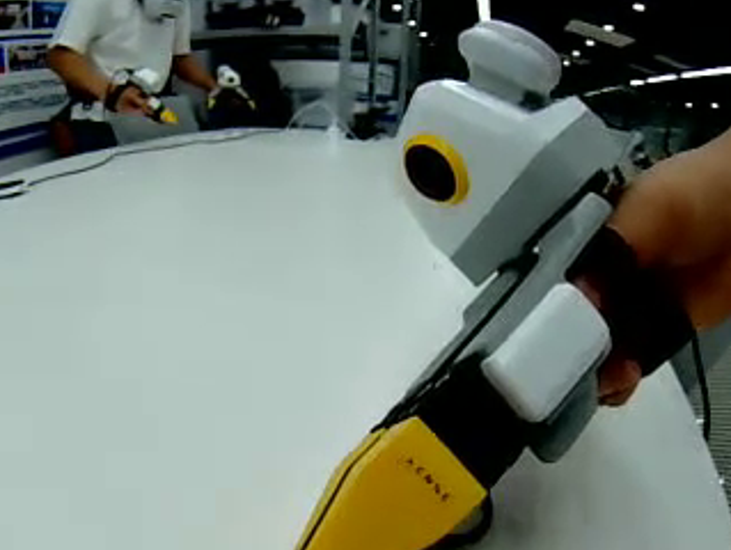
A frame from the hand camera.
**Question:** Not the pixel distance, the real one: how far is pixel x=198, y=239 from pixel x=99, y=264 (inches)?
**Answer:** 4.0 inches.

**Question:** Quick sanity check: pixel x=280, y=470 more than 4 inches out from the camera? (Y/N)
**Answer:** Y.

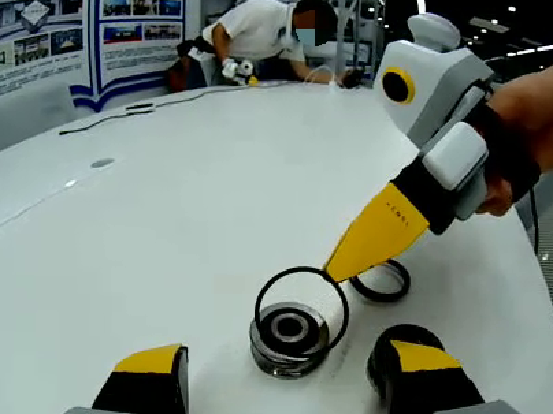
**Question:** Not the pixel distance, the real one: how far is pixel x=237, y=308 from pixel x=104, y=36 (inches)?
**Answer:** 95.2 inches.

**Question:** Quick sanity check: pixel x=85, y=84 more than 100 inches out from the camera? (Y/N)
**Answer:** N.

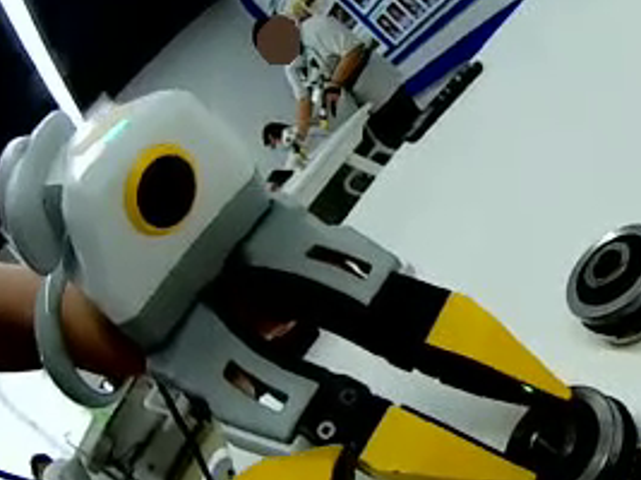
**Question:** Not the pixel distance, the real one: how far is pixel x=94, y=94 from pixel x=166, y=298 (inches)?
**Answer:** 200.0 inches.

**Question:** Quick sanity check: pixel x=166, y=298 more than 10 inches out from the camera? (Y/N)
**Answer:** N.

